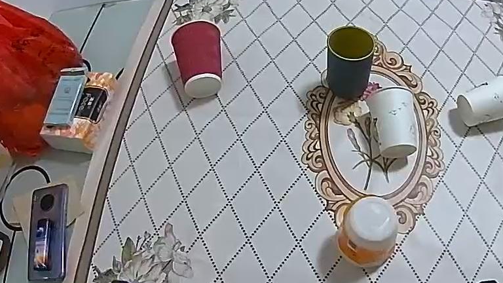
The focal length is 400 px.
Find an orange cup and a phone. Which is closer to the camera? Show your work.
Orange cup: at (367, 231), depth ≈ 45.9 cm
Phone: at (47, 233), depth ≈ 54.1 cm
Comparison: 45.9 < 54.1
Closer: orange cup
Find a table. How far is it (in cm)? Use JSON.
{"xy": [234, 246], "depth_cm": 54.8}
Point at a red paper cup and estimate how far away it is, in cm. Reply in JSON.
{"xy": [198, 57], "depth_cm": 62.4}
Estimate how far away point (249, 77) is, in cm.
68.6
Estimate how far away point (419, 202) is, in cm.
57.2
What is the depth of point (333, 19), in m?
0.750
